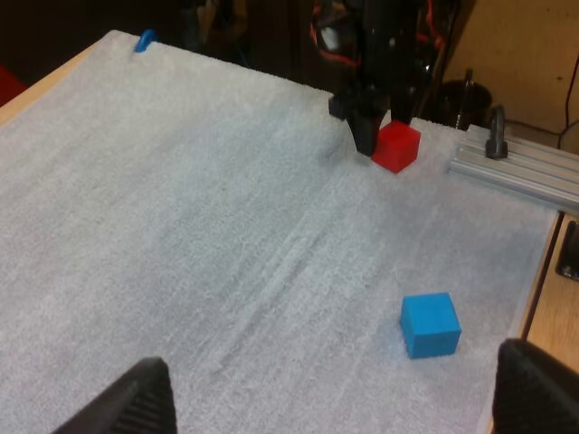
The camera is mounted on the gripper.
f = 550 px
<question>Which object, point (41, 369) or point (281, 111), has more distance to the camera? Format: JSON</question>
<answer>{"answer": "point (281, 111)"}</answer>
<question>which is nearer, point (70, 160) or the blue cube at (431, 325)
Format: JSON</question>
<answer>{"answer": "blue cube at (431, 325)"}</answer>
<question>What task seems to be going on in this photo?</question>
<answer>A robot seems to be handling small coloured cubes on a table.</answer>
<question>If I'm looking through this camera, how far away is the red cube at (397, 147) (mm)? Format: JSON</question>
<answer>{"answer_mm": 551}</answer>
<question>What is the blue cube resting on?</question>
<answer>A pale grey-white surface</answer>
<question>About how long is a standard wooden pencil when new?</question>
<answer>A new standard pencil is about 19 centimetres long.</answer>
<question>the depth at point (3, 344) (mm)? Format: JSON</question>
<answer>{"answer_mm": 444}</answer>
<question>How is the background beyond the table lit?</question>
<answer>It is dark and shadowy</answer>
